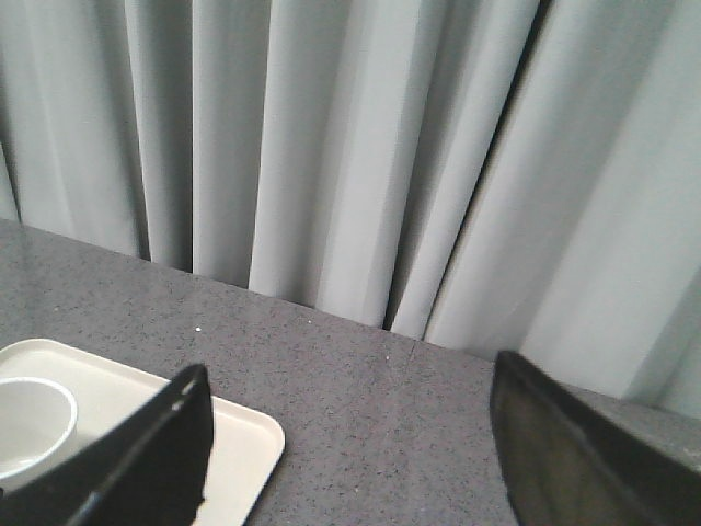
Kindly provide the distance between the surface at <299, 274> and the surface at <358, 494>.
31.4 centimetres

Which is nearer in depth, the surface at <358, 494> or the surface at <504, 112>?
the surface at <358, 494>

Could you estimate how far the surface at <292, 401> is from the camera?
55.2 centimetres

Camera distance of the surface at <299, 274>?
71.6 centimetres

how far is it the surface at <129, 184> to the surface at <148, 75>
16.0 centimetres

